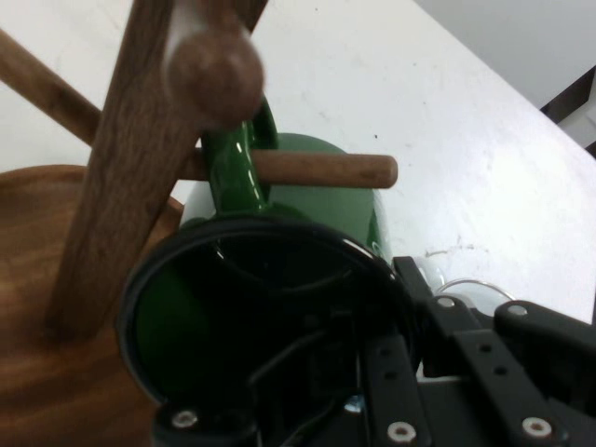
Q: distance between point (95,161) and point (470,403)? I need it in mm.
106

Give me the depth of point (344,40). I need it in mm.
460

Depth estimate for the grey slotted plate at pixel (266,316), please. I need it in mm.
Not visible

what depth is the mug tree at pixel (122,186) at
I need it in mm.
152

